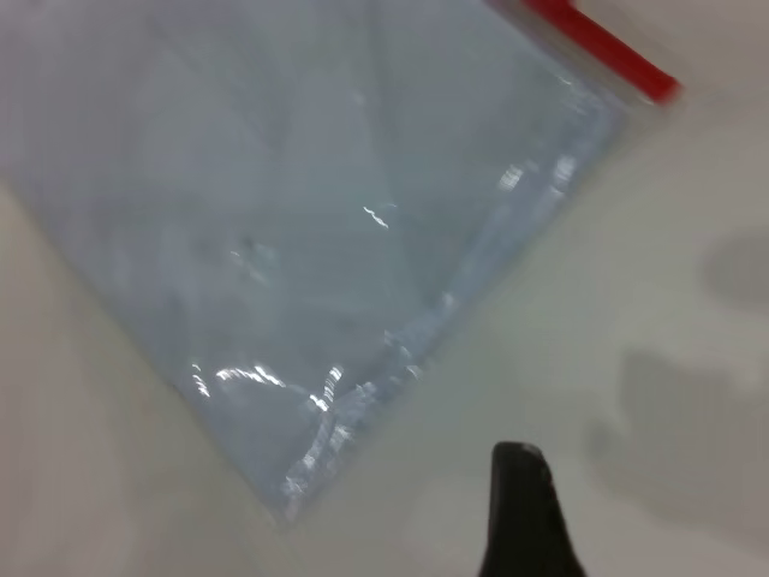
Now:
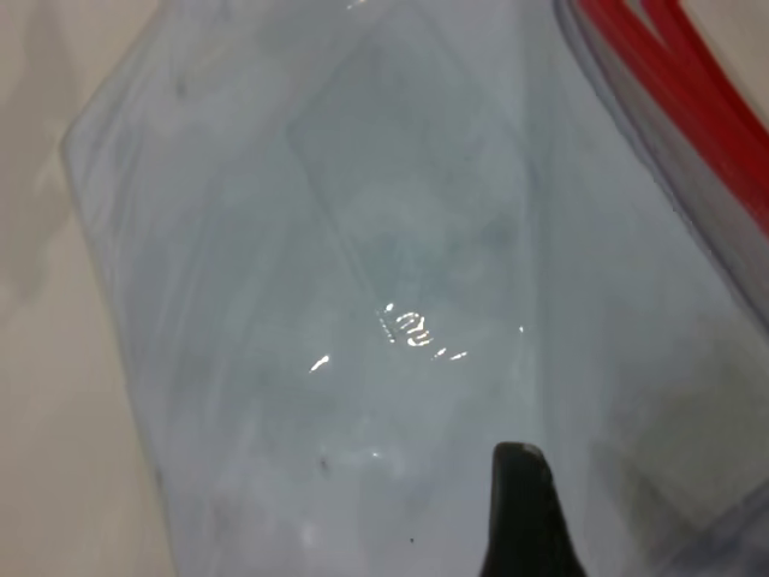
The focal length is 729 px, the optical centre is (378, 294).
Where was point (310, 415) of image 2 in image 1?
[223, 216]
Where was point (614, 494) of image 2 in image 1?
[433, 182]
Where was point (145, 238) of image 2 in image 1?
[28, 139]
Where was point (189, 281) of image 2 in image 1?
[84, 159]
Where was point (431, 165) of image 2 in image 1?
[267, 20]
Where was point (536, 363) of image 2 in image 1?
[371, 126]
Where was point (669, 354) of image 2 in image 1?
[444, 94]
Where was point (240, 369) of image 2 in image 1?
[155, 207]
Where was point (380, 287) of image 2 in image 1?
[252, 113]
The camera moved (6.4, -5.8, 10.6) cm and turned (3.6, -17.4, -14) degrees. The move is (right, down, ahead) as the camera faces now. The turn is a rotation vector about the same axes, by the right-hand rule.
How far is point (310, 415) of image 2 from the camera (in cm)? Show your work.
In image 1: (223, 216)
Lens distortion: small
Corrected for the turn = (223, 216) rotated by (-3.6, 17.4, 14) degrees = (462, 255)
Parallax in y = 255 - 415 = -160 px
Pixels from centre = 255 - 294 = -39 px
Depth = (focal length × move down - pixels from centre × move ahead) / parallax = (729 × (-5.8) - (-39) × 10.6) / (-160) = (-4228.2 - (-413.4)) / (-160) = -3814.8 / (-160) = 23.8 cm
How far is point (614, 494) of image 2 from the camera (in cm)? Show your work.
In image 1: (433, 182)
Lens distortion: small
Corrected for the turn = (433, 182) rotated by (-3.6, 17.4, 14) degrees = (687, 268)
Parallax in y = 268 - 494 = -226 px
Pixels from centre = 268 - 294 = -26 px
Depth = (focal length × move down - pixels from centre × move ahead) / parallax = (729 × (-5.8) - (-26) × 10.6) / (-226) = (-4228.2 - (-275.6)) / (-226) = -3952.6 / (-226) = 17.5 cm
